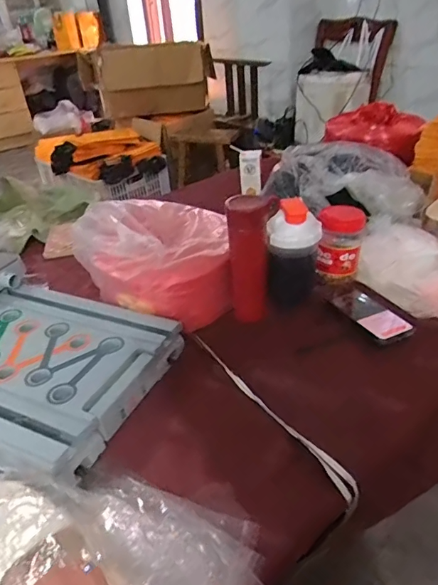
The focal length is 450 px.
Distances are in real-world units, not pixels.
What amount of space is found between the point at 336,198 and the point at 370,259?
9.74 inches

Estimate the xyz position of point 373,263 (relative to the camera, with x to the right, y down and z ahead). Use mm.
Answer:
(326, -61, 955)

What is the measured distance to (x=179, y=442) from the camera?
0.63 metres

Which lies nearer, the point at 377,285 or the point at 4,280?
the point at 4,280

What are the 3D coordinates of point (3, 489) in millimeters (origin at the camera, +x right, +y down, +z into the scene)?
(-243, 222, 509)

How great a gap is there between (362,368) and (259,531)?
1.042 feet

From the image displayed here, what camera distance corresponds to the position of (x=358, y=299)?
855 mm

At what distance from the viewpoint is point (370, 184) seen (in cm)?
109.5

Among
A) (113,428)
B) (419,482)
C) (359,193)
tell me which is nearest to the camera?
(113,428)

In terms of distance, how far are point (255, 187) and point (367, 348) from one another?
74.3 cm

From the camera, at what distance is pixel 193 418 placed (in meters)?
0.66

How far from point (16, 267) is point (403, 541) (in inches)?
44.37

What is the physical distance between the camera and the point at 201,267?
785 mm

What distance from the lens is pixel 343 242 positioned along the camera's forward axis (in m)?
0.90

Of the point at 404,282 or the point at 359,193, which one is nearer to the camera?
the point at 404,282

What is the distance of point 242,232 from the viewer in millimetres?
757

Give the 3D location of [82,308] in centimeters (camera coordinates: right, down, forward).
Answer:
(-24.3, 2.9, 81.0)

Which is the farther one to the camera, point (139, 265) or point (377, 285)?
point (377, 285)

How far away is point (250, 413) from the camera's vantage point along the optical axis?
2.091 ft

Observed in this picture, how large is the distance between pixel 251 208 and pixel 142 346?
280 millimetres

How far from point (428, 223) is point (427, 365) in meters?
0.54

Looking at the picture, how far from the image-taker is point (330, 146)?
4.106 feet

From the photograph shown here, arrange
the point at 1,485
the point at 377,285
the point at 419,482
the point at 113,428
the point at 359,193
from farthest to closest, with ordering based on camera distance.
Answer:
the point at 359,193, the point at 377,285, the point at 419,482, the point at 113,428, the point at 1,485
